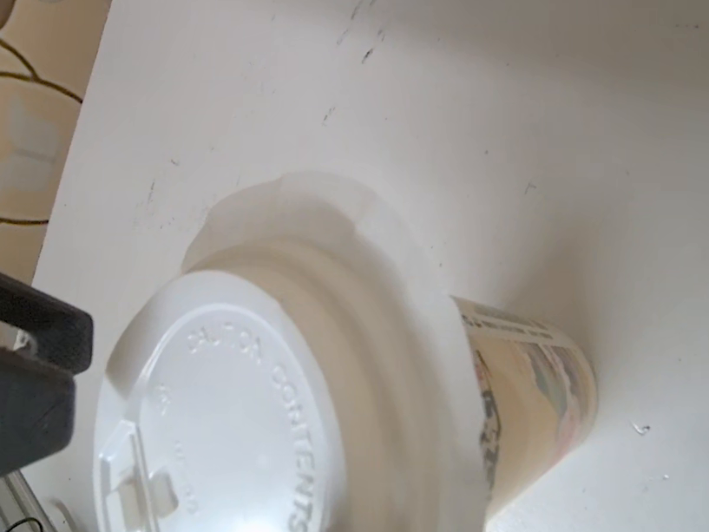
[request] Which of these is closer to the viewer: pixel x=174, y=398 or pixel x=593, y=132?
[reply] Pixel x=174, y=398 is closer.
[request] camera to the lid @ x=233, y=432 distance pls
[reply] The depth is 11.5 cm.
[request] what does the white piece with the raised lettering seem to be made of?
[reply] shiny plastic
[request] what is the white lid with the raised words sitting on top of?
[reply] cup
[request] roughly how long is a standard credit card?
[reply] a standard credit card is about 8.6 centimetres long.
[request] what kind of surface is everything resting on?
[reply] a scuffed white surface
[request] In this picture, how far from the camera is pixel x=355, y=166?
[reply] I'd estimate 34.1 cm.
